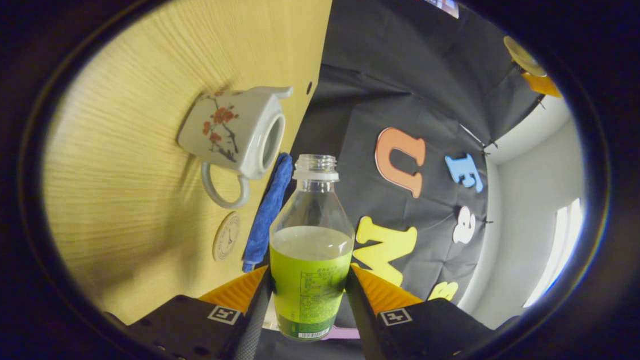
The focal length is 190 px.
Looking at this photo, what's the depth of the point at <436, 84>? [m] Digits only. 0.774
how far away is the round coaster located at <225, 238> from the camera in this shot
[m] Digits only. 0.259
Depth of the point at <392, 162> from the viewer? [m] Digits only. 0.855
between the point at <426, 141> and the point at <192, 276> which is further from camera point at <426, 141>
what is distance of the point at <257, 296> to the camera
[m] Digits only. 0.084
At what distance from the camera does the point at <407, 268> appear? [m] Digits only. 0.725
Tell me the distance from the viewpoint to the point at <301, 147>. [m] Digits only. 0.763
